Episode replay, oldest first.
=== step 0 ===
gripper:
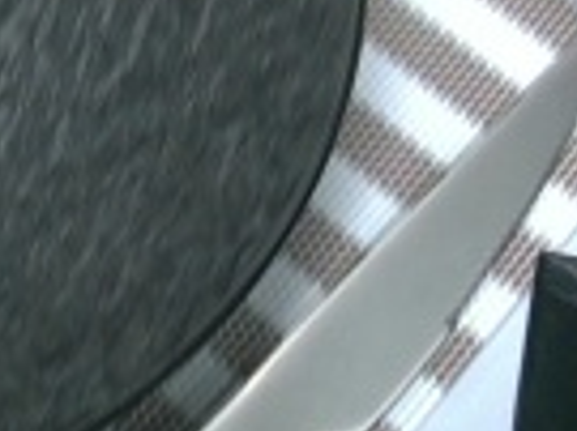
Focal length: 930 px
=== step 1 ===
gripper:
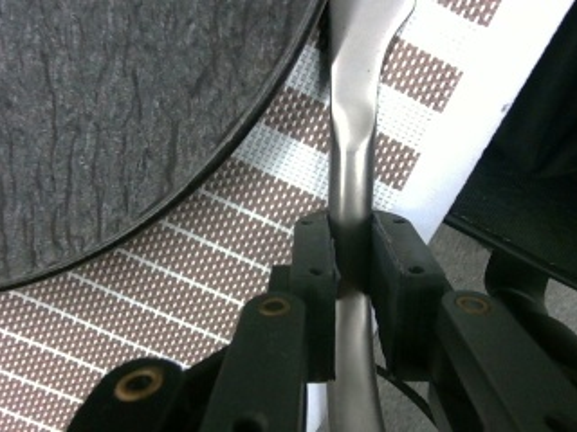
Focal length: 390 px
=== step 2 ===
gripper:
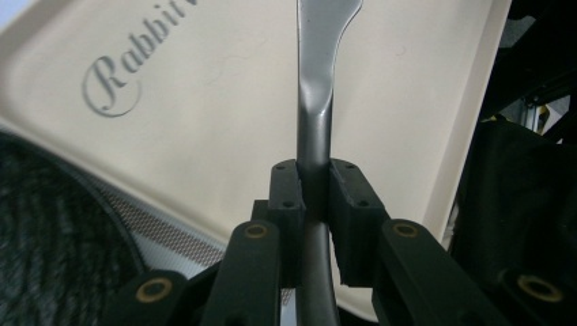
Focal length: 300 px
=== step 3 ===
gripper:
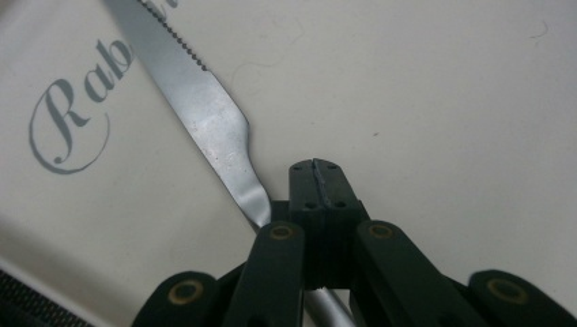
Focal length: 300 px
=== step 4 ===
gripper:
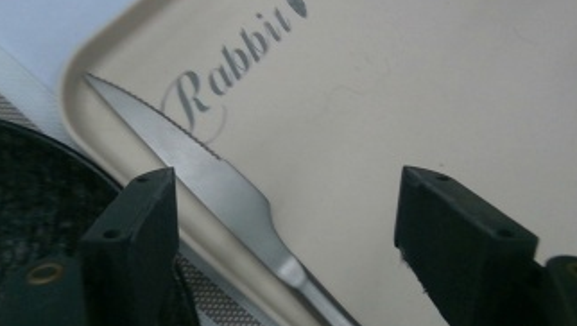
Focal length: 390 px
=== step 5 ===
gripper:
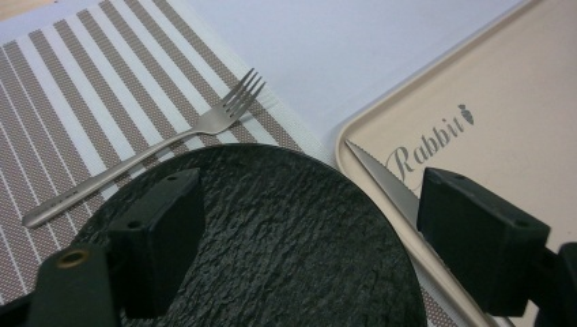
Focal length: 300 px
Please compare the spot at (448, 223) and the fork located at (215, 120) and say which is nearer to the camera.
spot at (448, 223)

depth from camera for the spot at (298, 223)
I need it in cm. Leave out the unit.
19.0

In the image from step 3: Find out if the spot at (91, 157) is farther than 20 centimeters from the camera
no

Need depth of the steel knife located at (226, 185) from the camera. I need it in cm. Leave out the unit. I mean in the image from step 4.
16.6

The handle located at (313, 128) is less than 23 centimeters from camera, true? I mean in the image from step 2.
yes

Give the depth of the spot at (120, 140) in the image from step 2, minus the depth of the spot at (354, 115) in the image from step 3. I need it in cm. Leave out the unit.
3.8

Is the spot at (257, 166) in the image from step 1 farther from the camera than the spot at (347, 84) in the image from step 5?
no

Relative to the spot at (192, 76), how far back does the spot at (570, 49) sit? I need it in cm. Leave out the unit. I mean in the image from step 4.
4.9

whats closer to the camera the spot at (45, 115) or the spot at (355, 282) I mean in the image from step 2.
spot at (355, 282)

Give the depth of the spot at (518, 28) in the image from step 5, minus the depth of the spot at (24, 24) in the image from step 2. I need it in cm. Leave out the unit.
13.8

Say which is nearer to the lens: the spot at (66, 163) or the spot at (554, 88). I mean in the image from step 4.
spot at (66, 163)

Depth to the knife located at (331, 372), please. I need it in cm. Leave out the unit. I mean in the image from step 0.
16.9

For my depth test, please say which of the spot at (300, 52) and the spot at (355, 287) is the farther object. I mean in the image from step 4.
spot at (300, 52)

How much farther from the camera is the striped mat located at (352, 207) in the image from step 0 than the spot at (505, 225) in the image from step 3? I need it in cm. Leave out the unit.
6.3

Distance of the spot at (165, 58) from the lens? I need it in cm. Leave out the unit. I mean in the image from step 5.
26.6

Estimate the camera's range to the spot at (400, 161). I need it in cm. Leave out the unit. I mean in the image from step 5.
22.5

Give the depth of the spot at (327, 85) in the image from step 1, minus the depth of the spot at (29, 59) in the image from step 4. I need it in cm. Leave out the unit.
-7.7

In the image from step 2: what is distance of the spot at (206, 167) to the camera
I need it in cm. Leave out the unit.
16.8

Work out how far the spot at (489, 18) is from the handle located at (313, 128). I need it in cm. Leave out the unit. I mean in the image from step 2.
25.5

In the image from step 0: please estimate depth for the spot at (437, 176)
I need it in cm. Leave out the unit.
18.4

